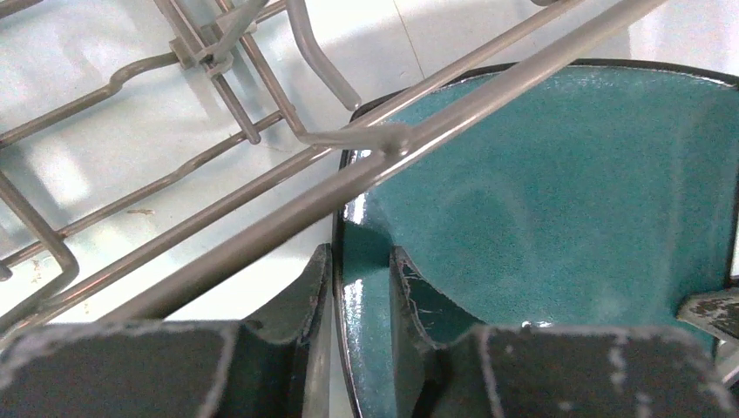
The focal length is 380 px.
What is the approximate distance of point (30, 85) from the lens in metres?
0.111

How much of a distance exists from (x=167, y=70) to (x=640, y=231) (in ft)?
0.692

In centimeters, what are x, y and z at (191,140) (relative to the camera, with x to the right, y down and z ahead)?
(-6.2, -2.4, 12.8)

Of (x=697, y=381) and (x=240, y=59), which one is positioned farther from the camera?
(x=240, y=59)

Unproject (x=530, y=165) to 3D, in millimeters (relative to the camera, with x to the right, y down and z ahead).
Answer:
(66, -18, 156)

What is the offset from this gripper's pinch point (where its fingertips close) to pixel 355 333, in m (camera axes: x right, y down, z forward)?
(-0.004, 0.032, 0.001)

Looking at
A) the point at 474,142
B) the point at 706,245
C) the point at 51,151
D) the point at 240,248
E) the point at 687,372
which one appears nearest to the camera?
the point at 687,372

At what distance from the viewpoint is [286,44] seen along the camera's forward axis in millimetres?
133

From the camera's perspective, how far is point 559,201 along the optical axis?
16.5 cm

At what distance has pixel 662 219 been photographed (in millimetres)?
177

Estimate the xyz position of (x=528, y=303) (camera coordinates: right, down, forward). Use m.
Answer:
(0.074, 0.044, 0.177)

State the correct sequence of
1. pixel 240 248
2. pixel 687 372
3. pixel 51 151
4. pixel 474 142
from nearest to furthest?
pixel 687 372
pixel 240 248
pixel 51 151
pixel 474 142

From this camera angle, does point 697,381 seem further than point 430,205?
No

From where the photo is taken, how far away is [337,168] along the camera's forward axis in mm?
148

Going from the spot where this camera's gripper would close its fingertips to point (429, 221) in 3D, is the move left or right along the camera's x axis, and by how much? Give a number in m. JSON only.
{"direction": "right", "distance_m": 0.025}

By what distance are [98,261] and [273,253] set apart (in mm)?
58

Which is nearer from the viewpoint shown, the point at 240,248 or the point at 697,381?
the point at 697,381

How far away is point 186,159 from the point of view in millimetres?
129

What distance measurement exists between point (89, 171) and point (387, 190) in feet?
0.324

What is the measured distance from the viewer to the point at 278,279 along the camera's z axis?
14.8 cm

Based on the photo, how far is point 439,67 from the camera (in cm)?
15.7

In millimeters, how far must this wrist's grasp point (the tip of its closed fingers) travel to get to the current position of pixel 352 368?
48

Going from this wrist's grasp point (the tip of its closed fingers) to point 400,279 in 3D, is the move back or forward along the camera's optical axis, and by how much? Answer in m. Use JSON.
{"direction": "back", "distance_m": 0.044}

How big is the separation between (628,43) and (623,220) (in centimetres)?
9.2

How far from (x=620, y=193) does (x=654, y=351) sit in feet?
0.540

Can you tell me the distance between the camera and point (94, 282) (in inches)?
4.88
